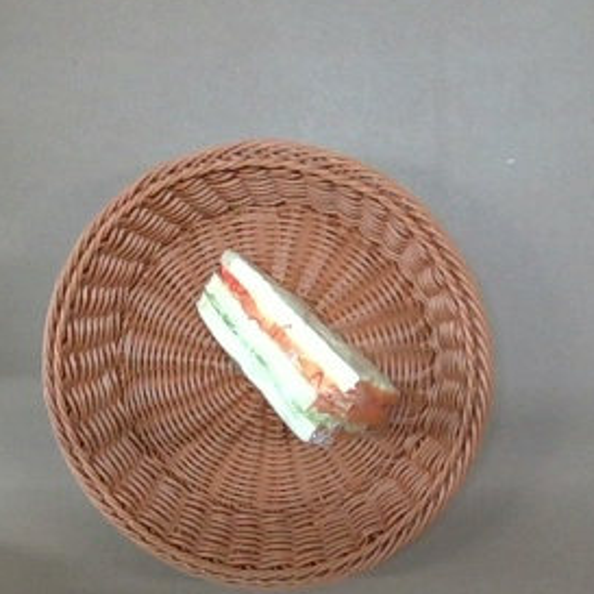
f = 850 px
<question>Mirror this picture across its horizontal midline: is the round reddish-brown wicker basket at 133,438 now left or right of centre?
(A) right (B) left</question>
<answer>B</answer>
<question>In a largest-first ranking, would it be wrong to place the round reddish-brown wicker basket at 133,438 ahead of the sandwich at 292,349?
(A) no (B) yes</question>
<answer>A</answer>
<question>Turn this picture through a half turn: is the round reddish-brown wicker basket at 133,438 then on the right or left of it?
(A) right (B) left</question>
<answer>A</answer>
